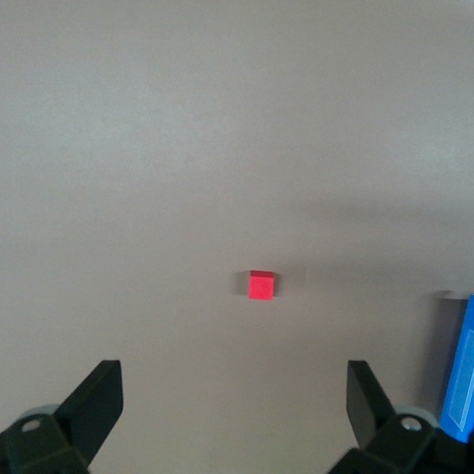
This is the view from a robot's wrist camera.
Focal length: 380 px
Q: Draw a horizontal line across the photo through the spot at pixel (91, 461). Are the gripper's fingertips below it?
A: no
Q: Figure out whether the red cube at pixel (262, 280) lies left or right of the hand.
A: right
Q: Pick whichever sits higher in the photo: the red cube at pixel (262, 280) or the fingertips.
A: the red cube at pixel (262, 280)
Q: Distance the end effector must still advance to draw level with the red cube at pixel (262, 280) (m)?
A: 0.399
